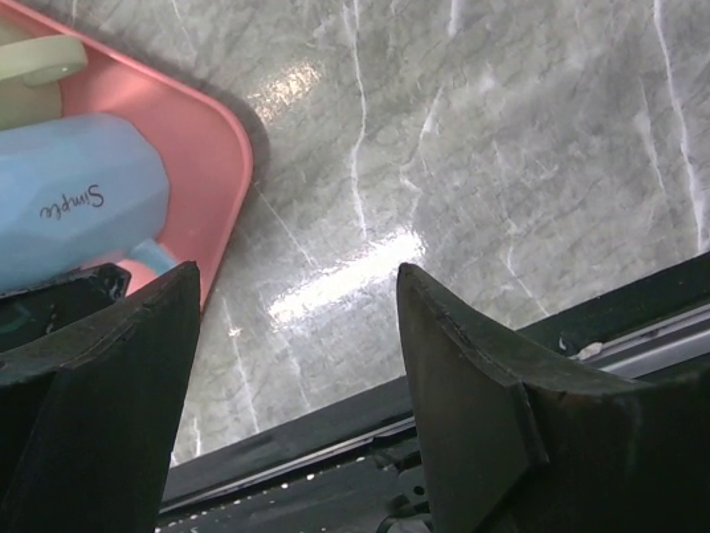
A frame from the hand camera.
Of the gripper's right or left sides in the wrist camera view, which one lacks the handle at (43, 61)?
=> Right
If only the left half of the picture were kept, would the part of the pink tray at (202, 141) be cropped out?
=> No
